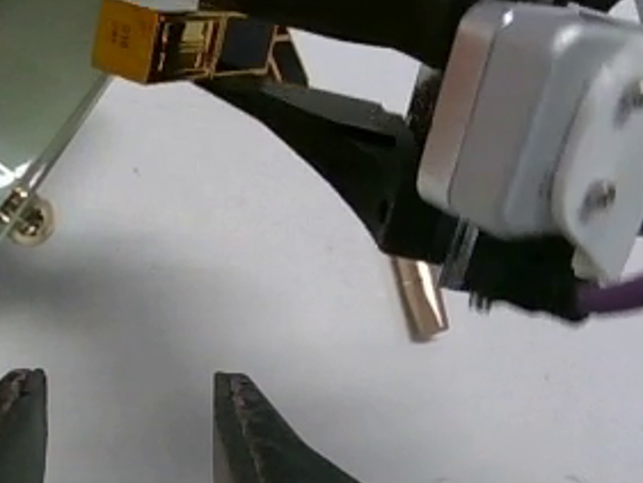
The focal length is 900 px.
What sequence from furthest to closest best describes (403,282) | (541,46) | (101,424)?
(403,282) → (101,424) → (541,46)

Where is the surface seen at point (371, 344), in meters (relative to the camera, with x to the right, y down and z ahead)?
(0.028, 0.061, 0.537)

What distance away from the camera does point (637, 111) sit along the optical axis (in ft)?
0.595

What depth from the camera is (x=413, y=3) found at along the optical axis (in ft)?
0.812

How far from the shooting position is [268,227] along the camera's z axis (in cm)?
51.8

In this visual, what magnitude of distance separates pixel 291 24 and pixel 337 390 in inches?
10.74

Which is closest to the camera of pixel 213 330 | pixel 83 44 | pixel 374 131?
pixel 374 131

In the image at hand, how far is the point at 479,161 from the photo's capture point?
18.3cm

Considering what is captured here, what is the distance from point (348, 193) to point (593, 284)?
0.093 m

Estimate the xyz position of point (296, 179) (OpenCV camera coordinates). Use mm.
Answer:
(-16, -36, 541)

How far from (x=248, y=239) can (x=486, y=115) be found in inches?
13.15

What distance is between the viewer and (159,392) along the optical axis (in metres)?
0.442

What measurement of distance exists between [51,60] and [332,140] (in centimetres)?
14.9

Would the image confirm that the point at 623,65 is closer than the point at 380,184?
Yes

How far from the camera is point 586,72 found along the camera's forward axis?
0.175 meters

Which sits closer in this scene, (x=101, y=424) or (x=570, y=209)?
(x=570, y=209)

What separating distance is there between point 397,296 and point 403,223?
1.040ft

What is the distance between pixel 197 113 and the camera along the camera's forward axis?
1.683ft

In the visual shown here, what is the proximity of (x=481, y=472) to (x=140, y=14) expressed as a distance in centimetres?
38.7

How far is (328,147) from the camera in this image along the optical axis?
279 millimetres

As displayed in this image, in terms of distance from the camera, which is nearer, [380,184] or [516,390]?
[380,184]

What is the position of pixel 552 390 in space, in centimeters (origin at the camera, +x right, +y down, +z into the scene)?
(14.9, 9.8, 61.9)

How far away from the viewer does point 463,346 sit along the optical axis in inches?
22.92
